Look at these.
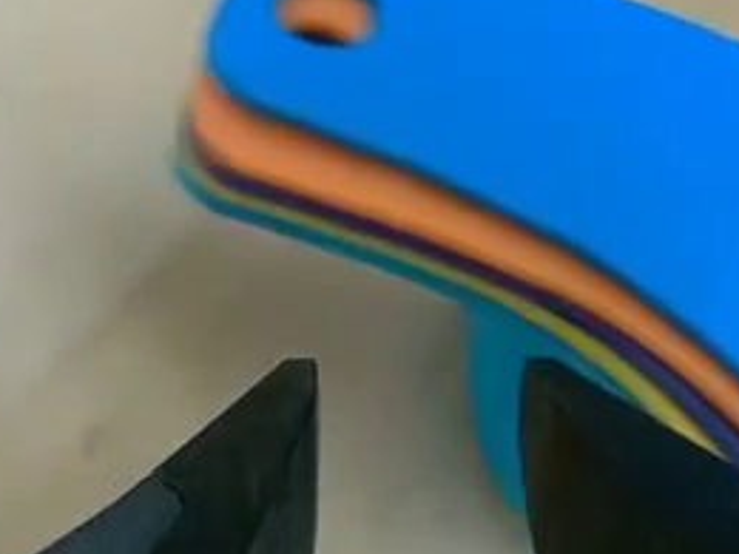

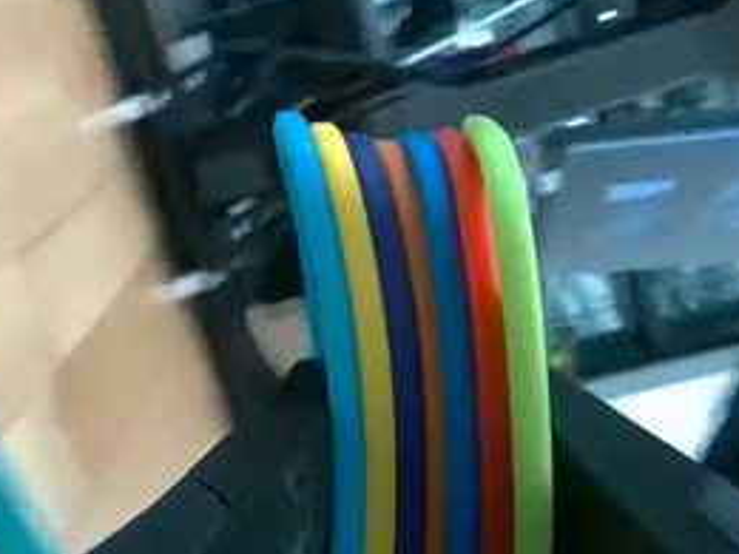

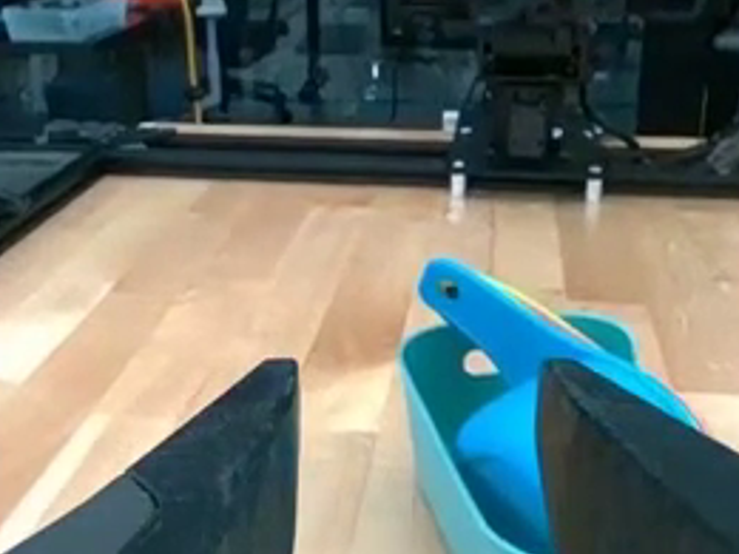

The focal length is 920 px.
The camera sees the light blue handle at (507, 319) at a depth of 35.2 centimeters.
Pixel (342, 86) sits 370.8 centimeters from the camera.
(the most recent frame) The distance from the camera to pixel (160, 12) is 235.3 centimeters.
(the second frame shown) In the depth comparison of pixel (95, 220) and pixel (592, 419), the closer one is pixel (592, 419).
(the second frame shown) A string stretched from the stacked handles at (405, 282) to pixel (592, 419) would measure 2.2 centimeters.
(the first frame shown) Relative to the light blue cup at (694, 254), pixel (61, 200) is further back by 2.9 centimeters.
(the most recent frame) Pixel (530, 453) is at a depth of 29.9 centimeters.
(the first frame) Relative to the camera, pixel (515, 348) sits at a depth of 13.4 centimeters.
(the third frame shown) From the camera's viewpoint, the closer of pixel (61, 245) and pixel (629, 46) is pixel (61, 245).
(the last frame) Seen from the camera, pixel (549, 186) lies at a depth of 75.5 centimeters.
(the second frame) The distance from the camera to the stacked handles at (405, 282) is 8.7 centimeters.
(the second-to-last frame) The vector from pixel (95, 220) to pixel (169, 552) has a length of 40.2 centimeters.
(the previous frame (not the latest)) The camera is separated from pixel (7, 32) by 38.9 centimeters.
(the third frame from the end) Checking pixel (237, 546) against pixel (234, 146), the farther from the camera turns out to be pixel (234, 146).
